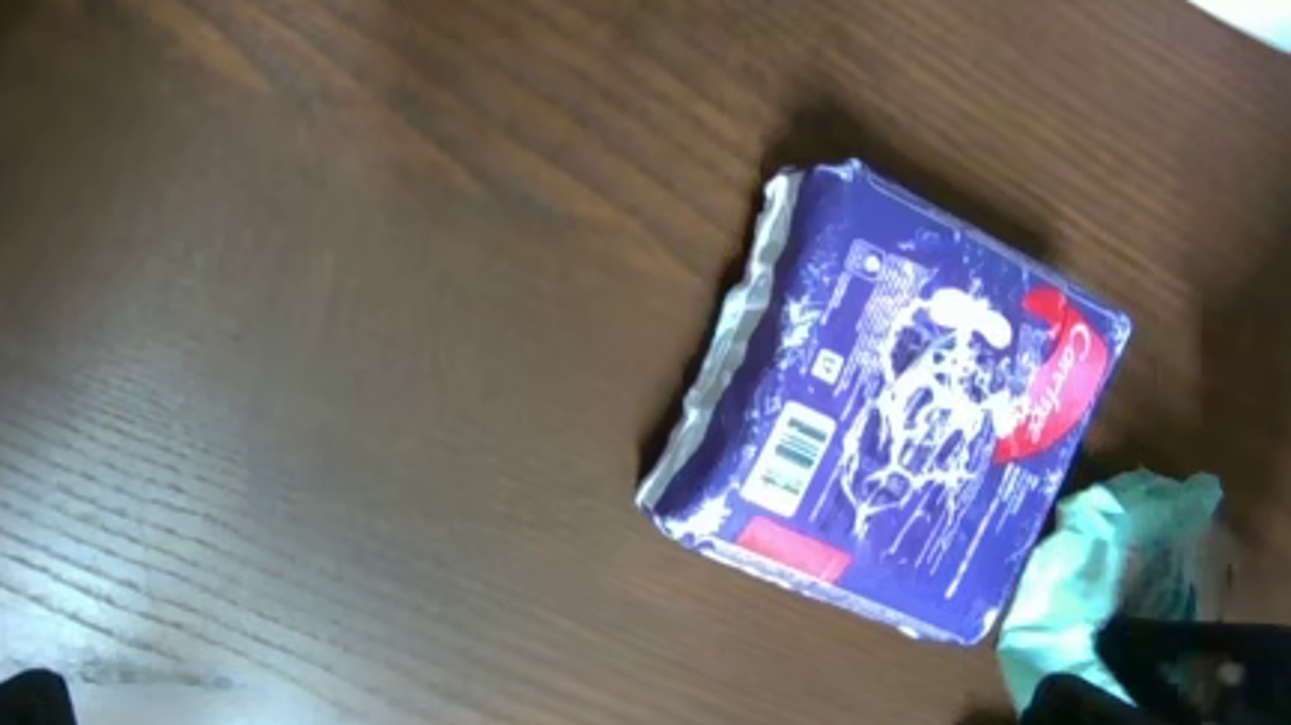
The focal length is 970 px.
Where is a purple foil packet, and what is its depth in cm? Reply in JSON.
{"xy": [907, 365], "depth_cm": 30.0}
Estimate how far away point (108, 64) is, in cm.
29.1
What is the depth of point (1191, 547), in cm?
37.5
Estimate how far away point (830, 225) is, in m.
0.302
